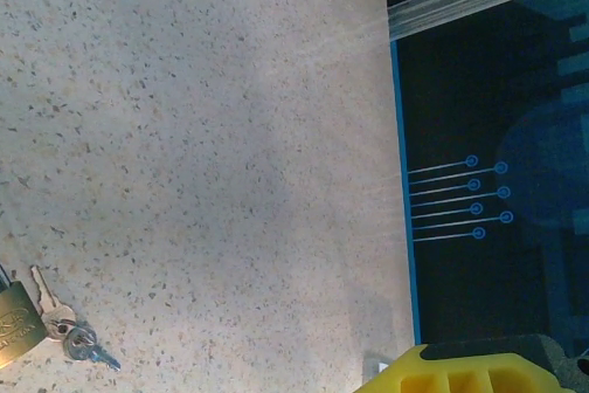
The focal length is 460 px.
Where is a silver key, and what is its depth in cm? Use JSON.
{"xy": [82, 345], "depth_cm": 19.5}
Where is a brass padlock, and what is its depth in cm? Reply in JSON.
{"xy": [1, 328], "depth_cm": 16.0}
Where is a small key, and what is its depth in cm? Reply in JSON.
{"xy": [59, 315], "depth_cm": 18.9}
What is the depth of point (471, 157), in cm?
68.2
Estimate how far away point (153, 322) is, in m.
0.235
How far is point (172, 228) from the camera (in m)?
0.254
